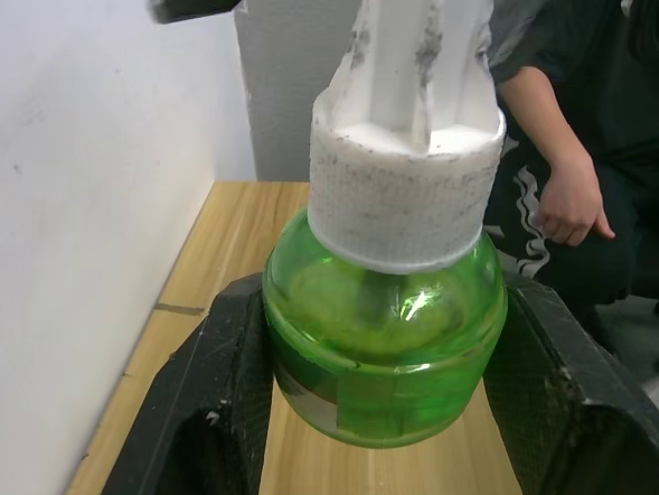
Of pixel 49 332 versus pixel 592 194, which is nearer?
pixel 49 332

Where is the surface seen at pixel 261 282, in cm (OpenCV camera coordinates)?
(-1.2, 0.6, 7.8)

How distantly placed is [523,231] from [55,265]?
688 mm

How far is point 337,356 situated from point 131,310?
1.124 ft

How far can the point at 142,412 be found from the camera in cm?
5.9

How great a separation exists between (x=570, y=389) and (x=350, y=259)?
0.03 m

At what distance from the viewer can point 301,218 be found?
0.07m

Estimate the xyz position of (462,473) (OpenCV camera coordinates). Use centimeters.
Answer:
(8.4, 14.1, 27.6)

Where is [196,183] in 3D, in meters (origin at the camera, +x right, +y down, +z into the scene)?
(-0.152, -0.074, 0.511)

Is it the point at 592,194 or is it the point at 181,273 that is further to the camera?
the point at 592,194

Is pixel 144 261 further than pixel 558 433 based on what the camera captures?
Yes

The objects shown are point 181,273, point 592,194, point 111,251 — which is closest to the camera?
point 111,251

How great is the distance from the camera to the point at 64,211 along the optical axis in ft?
0.92

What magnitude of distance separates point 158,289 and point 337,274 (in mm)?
385

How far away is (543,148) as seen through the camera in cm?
65.1

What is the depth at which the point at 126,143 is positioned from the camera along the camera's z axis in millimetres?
355

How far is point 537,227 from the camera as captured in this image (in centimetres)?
71.8

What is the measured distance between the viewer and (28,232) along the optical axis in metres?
0.25

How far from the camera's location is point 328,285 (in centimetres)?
6.5

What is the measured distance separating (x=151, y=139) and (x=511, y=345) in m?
0.39

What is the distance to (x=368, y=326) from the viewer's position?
0.06 metres

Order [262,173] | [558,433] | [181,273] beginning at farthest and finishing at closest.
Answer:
[262,173], [181,273], [558,433]

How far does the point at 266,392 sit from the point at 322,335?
19 mm
